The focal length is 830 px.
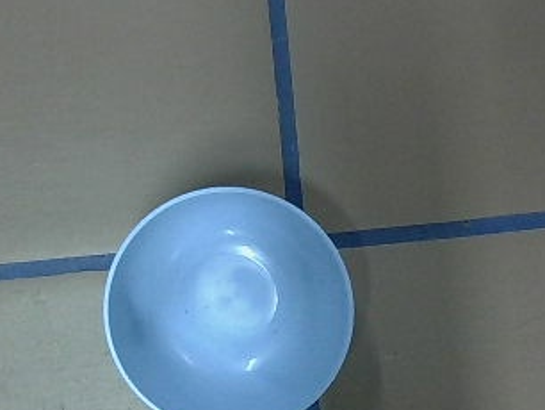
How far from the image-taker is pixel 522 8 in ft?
1.629

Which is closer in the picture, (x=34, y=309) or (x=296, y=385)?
(x=296, y=385)

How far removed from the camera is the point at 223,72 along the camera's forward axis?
49.3 centimetres

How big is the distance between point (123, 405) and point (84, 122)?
0.567 feet

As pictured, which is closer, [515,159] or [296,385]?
[296,385]

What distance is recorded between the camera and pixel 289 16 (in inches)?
19.42

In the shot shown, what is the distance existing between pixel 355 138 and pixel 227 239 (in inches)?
3.83

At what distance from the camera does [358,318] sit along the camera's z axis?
499 millimetres

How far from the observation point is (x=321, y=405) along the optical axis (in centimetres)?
50.0

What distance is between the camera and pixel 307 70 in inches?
19.47

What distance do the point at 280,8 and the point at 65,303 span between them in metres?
0.218

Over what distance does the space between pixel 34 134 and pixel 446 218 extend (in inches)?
9.86

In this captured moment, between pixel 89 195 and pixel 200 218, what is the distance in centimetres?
7.5

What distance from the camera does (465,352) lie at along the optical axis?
0.500 meters

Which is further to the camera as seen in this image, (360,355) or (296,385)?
(360,355)

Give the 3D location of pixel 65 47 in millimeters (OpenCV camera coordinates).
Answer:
(-122, -93, 490)

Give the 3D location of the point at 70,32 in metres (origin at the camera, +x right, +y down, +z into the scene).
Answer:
(-0.119, -0.101, 0.490)

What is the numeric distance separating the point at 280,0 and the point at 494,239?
19.0 centimetres

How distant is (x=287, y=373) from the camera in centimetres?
47.2

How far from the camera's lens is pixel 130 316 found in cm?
46.3

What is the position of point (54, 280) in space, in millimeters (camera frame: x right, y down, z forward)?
(-132, 46, 494)
